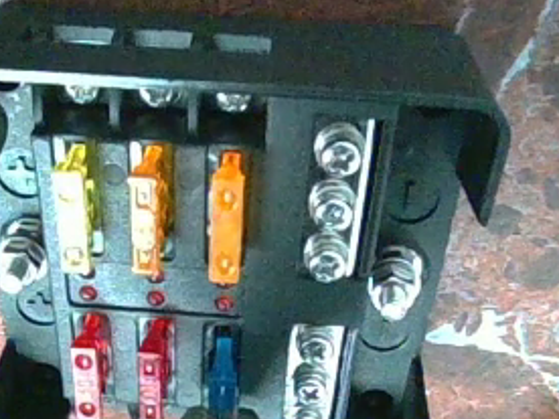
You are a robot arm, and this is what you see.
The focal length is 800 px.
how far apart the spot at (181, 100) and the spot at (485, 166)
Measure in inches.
Roughly 1.9 inches
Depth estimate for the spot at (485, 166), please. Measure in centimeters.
Roughly 12.2 centimeters
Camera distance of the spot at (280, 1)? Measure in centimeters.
Roughly 14.1 centimeters
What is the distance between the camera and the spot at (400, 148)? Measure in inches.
Roughly 5.5 inches
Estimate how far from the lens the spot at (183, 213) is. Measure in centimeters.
Roughly 13.3 centimeters
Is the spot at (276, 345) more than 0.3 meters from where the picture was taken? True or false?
False
